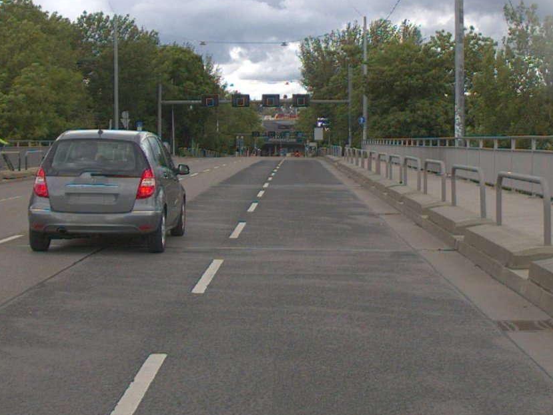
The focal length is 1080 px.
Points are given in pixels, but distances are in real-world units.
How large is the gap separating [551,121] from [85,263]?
28.8 metres

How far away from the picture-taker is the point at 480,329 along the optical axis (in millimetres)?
8736

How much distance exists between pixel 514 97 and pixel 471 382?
30.0m

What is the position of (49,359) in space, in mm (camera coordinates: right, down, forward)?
(-1530, 970, 7426)

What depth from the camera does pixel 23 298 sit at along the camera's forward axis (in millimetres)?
10106

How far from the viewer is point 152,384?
6697mm

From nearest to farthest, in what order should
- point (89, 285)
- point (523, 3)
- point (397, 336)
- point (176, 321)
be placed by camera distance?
point (397, 336) → point (176, 321) → point (89, 285) → point (523, 3)

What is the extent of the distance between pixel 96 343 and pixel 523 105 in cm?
2884

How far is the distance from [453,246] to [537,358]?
7886 mm

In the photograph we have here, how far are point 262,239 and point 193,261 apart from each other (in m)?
3.19

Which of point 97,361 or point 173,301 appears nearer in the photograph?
point 97,361

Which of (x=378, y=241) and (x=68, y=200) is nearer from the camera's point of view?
(x=68, y=200)

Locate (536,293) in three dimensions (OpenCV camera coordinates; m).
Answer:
(2.50, 0.78, 10.33)

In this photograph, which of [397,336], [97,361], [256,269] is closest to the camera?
[97,361]

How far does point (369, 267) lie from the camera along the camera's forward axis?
42.5 feet

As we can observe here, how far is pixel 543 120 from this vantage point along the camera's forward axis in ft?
120

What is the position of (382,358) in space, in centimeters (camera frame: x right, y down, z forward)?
(74, 99, 748)

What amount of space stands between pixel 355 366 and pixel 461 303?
300 cm

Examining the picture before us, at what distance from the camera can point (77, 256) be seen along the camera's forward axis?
44.9 feet

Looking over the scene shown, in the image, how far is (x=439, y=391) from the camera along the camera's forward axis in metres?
6.55

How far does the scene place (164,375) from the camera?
7.02m

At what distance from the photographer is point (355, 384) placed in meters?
6.89

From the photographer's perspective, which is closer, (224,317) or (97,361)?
(97,361)
